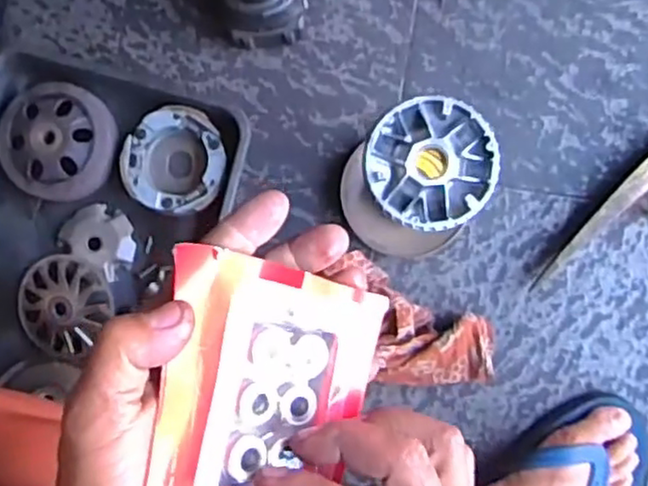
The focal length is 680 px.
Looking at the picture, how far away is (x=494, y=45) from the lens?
68.8cm

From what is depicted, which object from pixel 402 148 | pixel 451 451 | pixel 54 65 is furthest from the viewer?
pixel 54 65

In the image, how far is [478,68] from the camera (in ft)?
2.259

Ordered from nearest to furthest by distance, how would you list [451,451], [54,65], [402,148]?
[451,451] → [402,148] → [54,65]

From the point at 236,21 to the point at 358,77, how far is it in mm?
135

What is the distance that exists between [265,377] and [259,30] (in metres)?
0.418

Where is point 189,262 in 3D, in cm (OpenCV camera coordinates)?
(-5.6, 0.8, 28.1)

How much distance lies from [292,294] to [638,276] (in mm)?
504

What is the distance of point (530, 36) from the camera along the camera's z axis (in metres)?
0.688

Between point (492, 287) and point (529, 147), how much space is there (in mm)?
145

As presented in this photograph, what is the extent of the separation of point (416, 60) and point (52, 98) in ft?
1.202

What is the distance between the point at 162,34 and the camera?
69.5 cm

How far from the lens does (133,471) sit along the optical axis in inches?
9.98

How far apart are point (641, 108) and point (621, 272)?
0.537ft

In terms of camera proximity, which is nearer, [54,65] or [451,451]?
[451,451]

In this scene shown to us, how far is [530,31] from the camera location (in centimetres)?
68.7

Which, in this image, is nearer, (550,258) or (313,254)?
(313,254)

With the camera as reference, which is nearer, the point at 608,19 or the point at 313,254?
the point at 313,254

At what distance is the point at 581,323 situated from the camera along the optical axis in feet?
2.255

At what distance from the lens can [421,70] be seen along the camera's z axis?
69.1 centimetres

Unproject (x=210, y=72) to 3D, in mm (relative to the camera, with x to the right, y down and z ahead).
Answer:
(-117, -177, 693)

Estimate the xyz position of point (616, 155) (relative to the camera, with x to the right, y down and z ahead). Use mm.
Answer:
(289, -87, 681)

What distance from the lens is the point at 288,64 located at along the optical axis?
2.271ft
